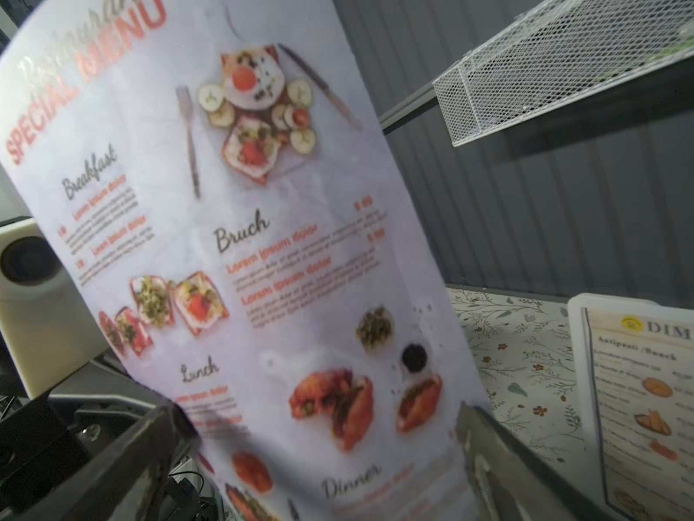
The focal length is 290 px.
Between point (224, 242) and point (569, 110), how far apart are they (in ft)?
1.971

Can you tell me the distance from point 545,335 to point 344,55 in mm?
618

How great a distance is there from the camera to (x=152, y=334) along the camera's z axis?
8.9 centimetres

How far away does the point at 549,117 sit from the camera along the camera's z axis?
51.3 centimetres

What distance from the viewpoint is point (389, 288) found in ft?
0.301

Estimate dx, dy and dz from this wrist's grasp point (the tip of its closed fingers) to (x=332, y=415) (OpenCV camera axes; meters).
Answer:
(0.004, -0.005, -0.006)

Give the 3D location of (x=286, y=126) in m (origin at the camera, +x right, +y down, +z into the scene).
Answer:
(-0.016, -0.033, 0.075)

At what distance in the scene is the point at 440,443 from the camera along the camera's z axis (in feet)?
0.331

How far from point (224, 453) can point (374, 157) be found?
10.4cm

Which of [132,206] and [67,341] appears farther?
[67,341]

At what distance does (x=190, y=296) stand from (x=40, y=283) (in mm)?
107

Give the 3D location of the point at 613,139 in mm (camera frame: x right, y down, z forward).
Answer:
(393, -168, 469)

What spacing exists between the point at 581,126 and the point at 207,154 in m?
0.602

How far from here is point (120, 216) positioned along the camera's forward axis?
0.078m

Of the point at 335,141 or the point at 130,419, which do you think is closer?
the point at 335,141

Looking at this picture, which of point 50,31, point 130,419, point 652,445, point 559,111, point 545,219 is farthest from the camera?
point 545,219

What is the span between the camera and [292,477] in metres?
0.094

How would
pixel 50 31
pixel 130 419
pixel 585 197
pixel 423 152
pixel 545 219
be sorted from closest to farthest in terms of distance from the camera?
pixel 50 31 < pixel 130 419 < pixel 585 197 < pixel 545 219 < pixel 423 152

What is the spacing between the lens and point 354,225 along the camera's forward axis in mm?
85

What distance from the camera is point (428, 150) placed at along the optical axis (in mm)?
723

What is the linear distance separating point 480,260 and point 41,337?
80.2 centimetres

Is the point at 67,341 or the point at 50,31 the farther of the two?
the point at 67,341

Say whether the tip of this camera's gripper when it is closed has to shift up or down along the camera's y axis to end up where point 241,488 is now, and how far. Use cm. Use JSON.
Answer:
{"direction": "down", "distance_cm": 2.5}

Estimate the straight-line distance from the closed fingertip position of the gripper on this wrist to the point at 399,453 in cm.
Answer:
2.6

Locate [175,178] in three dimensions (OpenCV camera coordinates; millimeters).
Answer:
(-46, -20, 73)

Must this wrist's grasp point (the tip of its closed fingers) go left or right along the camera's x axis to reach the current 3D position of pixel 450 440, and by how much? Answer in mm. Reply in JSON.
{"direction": "right", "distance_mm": 42}

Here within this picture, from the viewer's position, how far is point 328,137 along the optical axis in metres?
0.080
